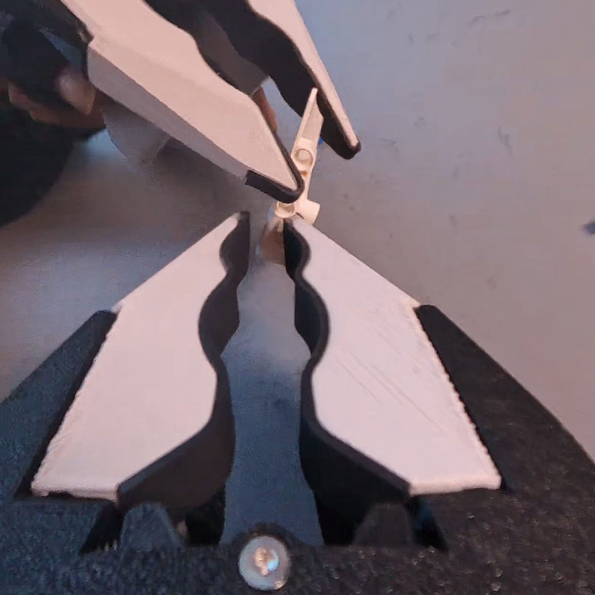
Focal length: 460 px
What depth does the camera see the point at x=147, y=427 at? Answer in a sentence. -> The point at x=147, y=427 lies at roughly 71 mm from the camera.
The point at x=323, y=164 from the point at x=156, y=210, distance? Reply in plain English. -> Straight-line distance, the point at x=323, y=164 to the point at x=156, y=210: 88 mm.
please estimate depth for the point at x=323, y=164
Answer in a sentence. -> The point at x=323, y=164 sits 198 mm from the camera.
The point at x=413, y=317: less than 48 mm from camera? -> no
camera distance: the point at x=263, y=104 less than the point at x=3, y=8? -> no
Determine whether the point at x=156, y=210 is positioned farther from the camera than the point at x=206, y=143. -> yes
